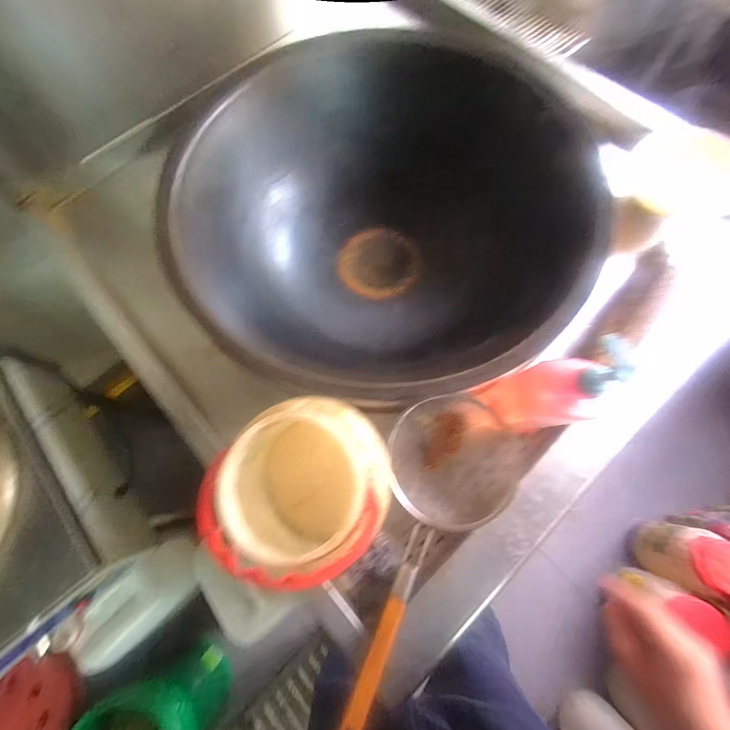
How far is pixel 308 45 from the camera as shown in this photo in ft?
2.362

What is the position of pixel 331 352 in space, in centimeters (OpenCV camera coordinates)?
(-7.0, -2.6, 70.2)

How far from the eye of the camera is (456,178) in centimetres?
83.9

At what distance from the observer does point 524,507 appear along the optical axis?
0.491 m

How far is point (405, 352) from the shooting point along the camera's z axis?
2.433 feet

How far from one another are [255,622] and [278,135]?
3.787ft

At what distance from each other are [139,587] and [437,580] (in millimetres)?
802

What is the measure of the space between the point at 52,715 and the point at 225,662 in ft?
1.394

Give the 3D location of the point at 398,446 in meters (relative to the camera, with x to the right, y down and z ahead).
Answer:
(0.052, 0.125, 0.525)

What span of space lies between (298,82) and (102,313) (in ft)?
2.093

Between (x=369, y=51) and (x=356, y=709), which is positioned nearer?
(x=356, y=709)

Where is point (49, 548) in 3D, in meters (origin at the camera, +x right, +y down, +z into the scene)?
(-0.551, 0.320, 0.595)

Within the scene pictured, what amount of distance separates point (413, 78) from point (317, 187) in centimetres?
31.9

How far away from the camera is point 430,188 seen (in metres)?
0.873

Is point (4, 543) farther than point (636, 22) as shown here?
No

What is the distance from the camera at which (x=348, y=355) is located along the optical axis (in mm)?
709

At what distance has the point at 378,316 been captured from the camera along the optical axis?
82.8 centimetres

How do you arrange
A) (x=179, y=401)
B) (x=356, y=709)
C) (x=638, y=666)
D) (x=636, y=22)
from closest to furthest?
(x=638, y=666) → (x=356, y=709) → (x=179, y=401) → (x=636, y=22)

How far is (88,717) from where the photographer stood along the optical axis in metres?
0.860

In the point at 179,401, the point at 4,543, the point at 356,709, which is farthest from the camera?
the point at 4,543

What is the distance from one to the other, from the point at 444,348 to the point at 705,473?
1442mm

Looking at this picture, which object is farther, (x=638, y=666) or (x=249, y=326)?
(x=249, y=326)

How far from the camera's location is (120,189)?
0.791 meters
